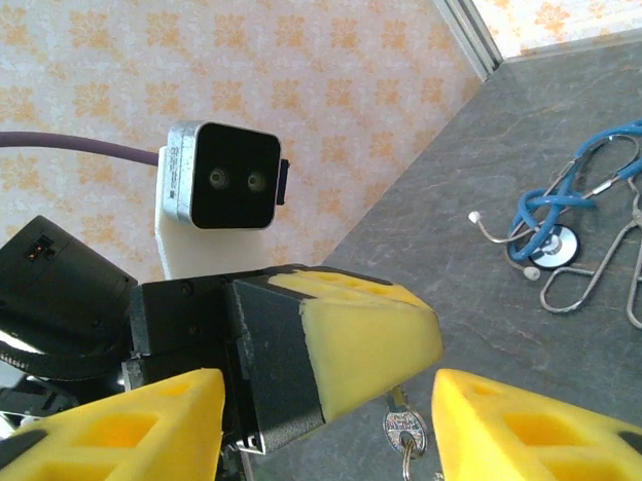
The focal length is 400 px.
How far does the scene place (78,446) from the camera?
2.43 inches

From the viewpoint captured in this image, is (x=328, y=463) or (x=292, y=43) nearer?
(x=328, y=463)

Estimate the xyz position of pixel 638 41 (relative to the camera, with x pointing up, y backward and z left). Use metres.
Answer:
(0.246, -0.485, -0.393)

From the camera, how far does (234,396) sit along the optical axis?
0.474 ft

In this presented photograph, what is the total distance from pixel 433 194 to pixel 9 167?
589mm

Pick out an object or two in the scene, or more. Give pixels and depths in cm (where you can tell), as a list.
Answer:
- blue stethoscope (556, 215): 36.6 cm
- key (402, 430)

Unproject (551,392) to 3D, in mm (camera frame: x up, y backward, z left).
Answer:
(-114, -298, -174)

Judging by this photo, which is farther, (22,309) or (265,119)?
(265,119)

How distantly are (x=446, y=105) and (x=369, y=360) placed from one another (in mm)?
744

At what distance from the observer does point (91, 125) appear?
570mm

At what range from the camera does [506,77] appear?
64.9cm

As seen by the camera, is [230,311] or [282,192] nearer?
[230,311]

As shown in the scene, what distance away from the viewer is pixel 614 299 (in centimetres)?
31.0

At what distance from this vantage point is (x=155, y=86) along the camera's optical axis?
58.5 cm

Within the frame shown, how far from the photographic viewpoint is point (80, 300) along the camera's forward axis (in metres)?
0.187

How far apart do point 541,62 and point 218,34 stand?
494 mm

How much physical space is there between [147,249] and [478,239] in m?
0.493

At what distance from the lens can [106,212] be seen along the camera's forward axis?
1.995 ft
